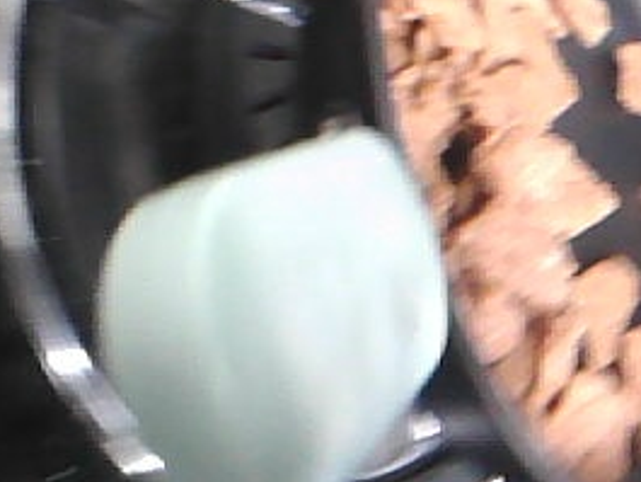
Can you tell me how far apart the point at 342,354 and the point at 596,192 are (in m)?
0.150

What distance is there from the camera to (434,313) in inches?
5.63

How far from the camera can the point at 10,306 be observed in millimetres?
225

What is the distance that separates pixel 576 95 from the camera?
26.2 centimetres

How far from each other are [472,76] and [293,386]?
0.412 ft

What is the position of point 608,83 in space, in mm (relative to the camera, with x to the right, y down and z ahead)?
(67, -37, 275)

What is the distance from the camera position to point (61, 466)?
8.99 inches

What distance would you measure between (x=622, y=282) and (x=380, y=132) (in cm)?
10.0

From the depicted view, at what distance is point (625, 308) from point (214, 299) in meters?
0.171

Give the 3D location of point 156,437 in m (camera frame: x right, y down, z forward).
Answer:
(-0.014, 0.017, 0.105)

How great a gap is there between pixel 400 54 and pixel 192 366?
119 millimetres

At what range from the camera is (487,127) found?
0.219m

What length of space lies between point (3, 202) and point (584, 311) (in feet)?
0.377

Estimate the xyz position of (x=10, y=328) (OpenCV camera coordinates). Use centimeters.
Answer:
(-5.7, 1.6, 22.4)

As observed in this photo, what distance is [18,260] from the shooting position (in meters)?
0.222

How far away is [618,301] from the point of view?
0.252 m

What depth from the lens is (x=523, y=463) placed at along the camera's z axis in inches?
7.28

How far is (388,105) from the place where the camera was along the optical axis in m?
0.177
